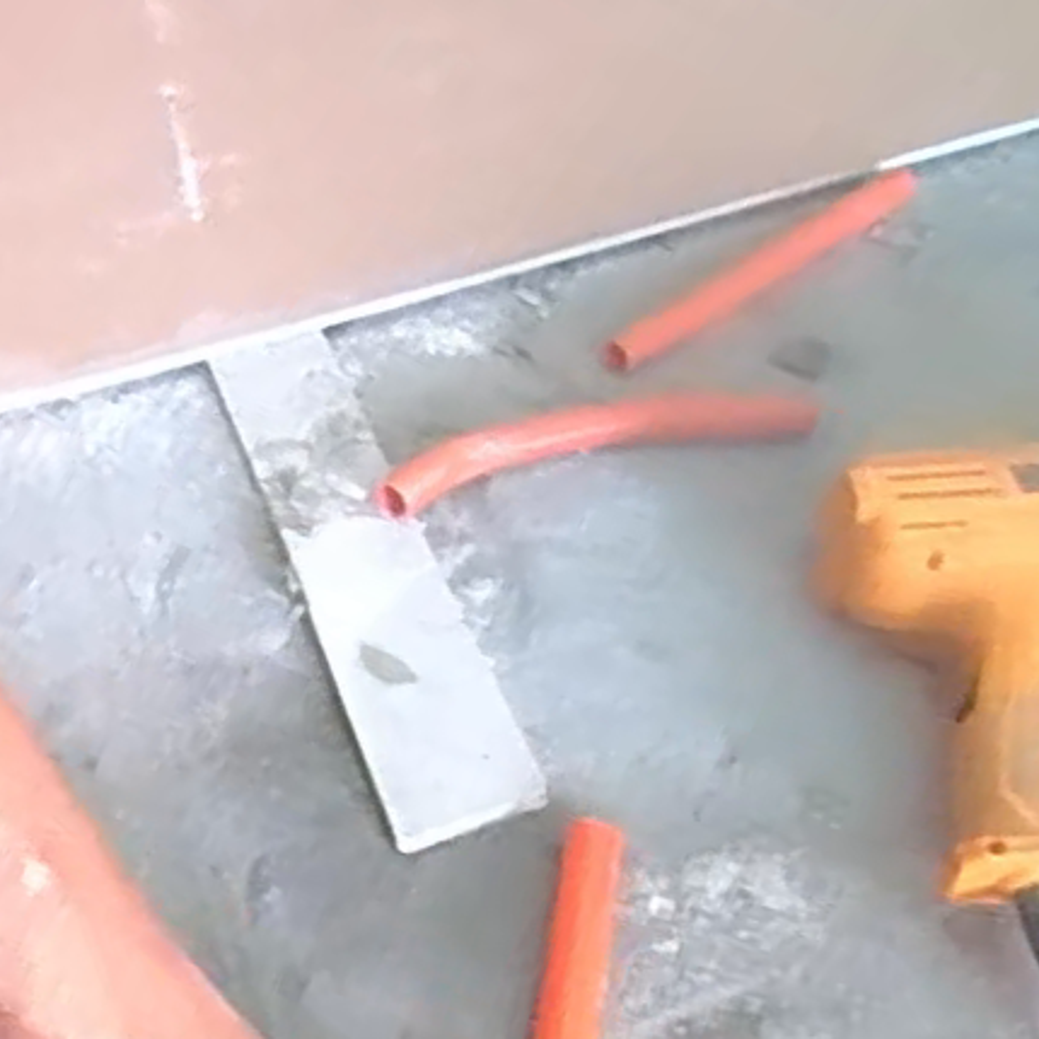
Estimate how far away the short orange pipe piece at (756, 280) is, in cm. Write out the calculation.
Edge pixels: (607, 365), (915, 179)
Real span ~ 19.1 cm
Span in the image = sqrt((915 - 607)**2 + (365 - 179)**2) = 360 px
Focal length ~ 1410 px
Distance = focal length * real span / span in the image = 1410 * 19.1 / 360 = 74.8 cm
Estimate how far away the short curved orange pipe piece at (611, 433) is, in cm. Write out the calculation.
Edge pixels: (373, 494), (809, 405)
Real span ~ 20.9 cm
Span in the image = sqrt((809 - 373)**2 + (494 - 405)**2) = 445 px
Distance = focal length * real span / span in the image = 1410 * 20.9 / 445 = 66.2 cm
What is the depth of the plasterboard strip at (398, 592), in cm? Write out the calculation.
Edge pixels: (277, 336), (474, 831)
Real span ~ 23.8 cm
Span in the image = sqrt((474 - 277)**2 + (831 - 336)**2) = 533 px
Distance = focal length * real span / span in the image = 1410 * 23.8 / 533 = 63.0 cm
